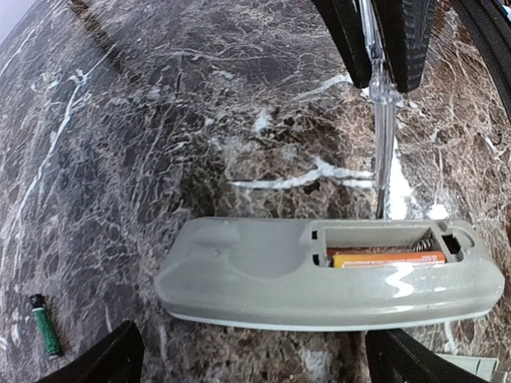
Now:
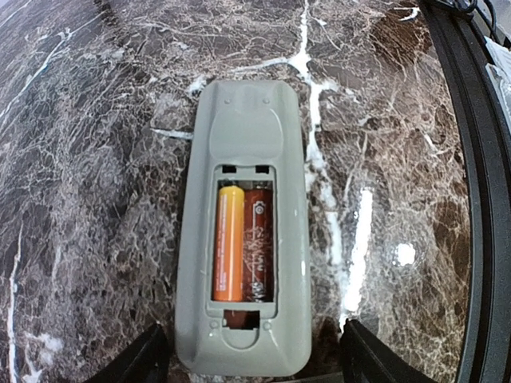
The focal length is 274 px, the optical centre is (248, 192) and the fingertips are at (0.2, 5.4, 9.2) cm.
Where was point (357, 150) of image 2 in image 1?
[435, 169]
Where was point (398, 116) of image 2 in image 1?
[460, 123]
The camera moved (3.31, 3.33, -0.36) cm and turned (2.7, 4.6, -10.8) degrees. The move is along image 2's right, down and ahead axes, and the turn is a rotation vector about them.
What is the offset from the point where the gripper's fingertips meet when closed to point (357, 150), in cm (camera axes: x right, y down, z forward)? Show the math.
Same point in image 1: (435, 169)
Lens distortion: too large to triangulate
Depth by eye ~ 13.3 cm
Right of the camera ~ 5.6 cm
Down from the camera ~ -2.2 cm
Offset = (right, down, depth) - fingertips = (5.6, -2.2, 13.3) - (0.2, 5.4, 9.2) = (5.4, -7.6, 4.1) cm
Would closing now pinch that exact spot? no
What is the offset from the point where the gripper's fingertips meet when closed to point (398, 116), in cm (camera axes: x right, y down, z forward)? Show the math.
Same point in image 1: (460, 123)
Lens distortion: large, but it has little effect on this depth
Without the rotation = (460, 123) rotated by (-2.7, -4.6, 10.8) degrees = (433, 176)
Parallax in y = 176 - 116 = 60 px
Pixels from centre = 176 - 192 = -16 px
Depth = (focal length * move down - pixels from centre * move ahead) / parallax = (274 * 3.33 - (-16) * (-0.36)) / 60 = (912.42 - 5.76) / 60 = 906.66 / 60 = 15.1 cm
Right of the camera ~ 9.4 cm
Down from the camera ~ -4.8 cm
Offset = (right, down, depth) - fingertips = (9.4, -4.8, 15.1) - (0.2, 5.4, 9.2) = (9.2, -10.2, 5.9) cm
Would closing now pinch that exact spot? no
